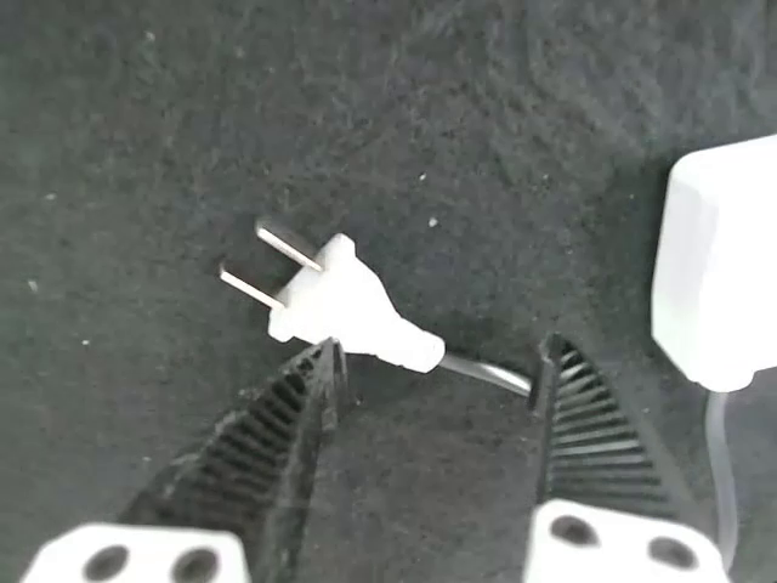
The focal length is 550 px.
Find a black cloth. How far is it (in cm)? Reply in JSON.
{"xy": [146, 120], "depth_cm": 9.7}
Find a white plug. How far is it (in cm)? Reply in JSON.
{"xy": [334, 305], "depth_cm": 11.4}
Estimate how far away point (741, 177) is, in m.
0.104
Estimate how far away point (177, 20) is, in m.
0.090
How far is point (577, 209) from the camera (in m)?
0.119
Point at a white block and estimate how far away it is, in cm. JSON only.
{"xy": [716, 260], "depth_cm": 11.0}
